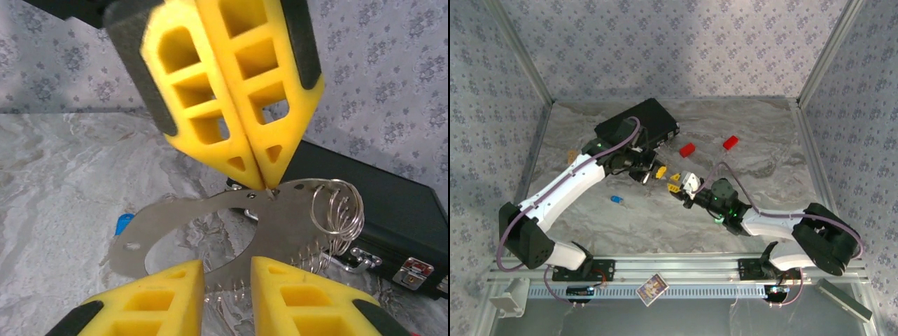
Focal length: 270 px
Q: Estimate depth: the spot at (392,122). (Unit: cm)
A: about 56.2 cm
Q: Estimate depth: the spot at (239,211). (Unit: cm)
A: about 39.4 cm
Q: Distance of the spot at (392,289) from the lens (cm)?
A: about 33.4 cm
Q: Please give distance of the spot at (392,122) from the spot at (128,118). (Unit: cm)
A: about 55.3 cm
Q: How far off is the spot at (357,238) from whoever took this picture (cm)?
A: about 32.4 cm
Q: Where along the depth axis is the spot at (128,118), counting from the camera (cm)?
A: about 58.5 cm
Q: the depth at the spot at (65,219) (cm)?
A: about 32.1 cm
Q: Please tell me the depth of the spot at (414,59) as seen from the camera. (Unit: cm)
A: about 51.7 cm
